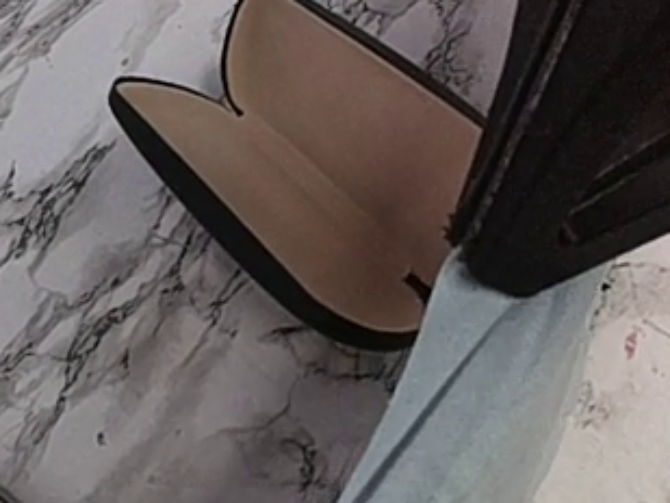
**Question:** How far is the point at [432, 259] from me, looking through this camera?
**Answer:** Its depth is about 0.247 metres.

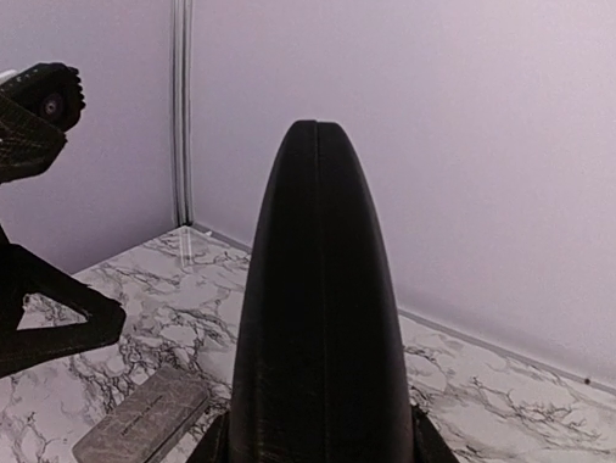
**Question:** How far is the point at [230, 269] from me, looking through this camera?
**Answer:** Its depth is about 0.733 metres.

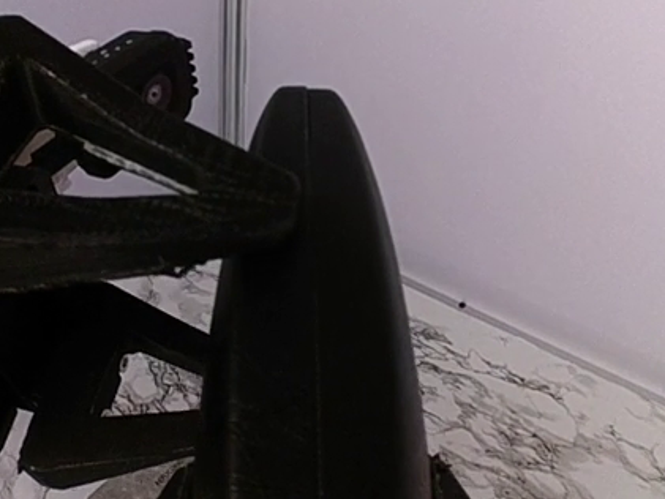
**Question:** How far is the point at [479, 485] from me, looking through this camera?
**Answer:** Its depth is about 0.438 metres.

